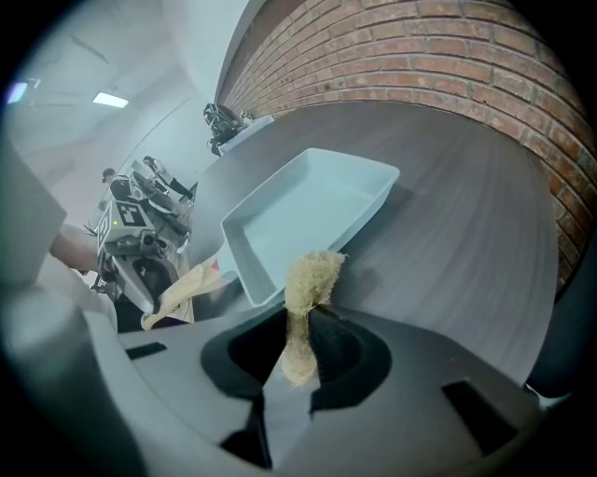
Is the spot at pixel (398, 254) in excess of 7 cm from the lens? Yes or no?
yes
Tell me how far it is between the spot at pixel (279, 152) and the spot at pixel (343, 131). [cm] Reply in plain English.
It comes to 18.4 cm.
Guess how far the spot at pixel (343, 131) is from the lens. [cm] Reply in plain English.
30.1 cm.
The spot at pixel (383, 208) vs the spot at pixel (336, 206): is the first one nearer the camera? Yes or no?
yes
